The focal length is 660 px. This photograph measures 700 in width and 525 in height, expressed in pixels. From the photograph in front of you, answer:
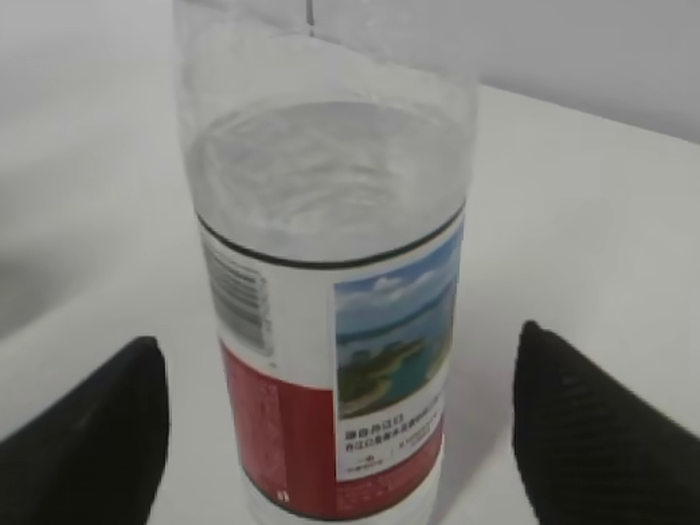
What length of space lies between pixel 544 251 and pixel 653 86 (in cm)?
18.6

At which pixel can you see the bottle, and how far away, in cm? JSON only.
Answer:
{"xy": [324, 275], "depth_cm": 13.9}

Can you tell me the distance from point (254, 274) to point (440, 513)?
0.14 m

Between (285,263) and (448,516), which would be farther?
(448,516)

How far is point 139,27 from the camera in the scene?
63.7cm

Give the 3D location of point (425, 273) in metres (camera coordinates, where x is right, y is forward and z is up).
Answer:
(0.017, 0.149, -0.002)

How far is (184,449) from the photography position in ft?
0.84

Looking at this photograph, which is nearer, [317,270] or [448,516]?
[317,270]

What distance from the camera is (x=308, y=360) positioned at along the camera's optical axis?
15.2cm

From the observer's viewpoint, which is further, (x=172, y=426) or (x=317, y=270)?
(x=172, y=426)

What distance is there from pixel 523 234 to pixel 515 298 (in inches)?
2.16

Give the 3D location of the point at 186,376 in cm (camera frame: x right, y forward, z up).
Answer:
(-7.0, 28.4, -4.9)

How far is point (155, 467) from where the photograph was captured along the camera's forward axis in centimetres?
11.3

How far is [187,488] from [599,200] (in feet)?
0.91

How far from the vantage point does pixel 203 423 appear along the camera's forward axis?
0.26 metres

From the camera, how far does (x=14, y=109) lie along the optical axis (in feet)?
1.63

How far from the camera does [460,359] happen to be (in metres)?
0.29

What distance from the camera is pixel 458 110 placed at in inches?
18.55
